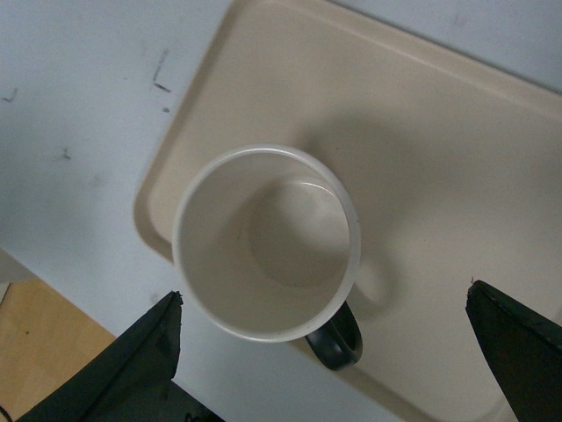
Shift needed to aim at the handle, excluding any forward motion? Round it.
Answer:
0.02 meters right, 0.08 meters down
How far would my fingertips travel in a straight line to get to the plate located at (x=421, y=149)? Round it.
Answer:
roughly 0.17 meters
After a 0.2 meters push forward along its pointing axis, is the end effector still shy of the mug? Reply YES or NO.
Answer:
NO
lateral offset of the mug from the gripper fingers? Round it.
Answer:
0.02 meters left
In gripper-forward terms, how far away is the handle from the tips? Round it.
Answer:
roughly 0.05 meters
